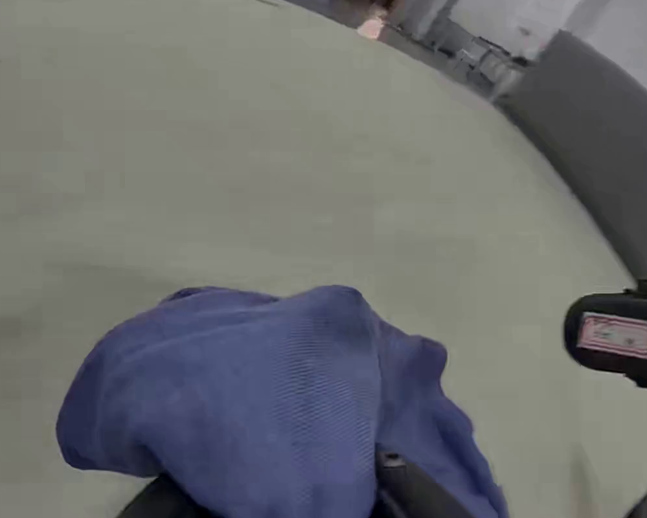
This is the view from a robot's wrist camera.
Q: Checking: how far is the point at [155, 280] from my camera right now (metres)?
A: Somewhere near 0.226 metres.
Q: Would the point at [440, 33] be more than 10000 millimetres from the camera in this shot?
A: No
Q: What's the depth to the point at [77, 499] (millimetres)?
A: Somewhere near 125 millimetres.
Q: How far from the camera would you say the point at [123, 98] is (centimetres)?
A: It's roughly 33.1 centimetres from the lens.
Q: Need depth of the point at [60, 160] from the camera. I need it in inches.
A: 9.7 inches from the camera.
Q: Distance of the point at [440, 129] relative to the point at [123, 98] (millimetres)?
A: Estimated: 637 millimetres.
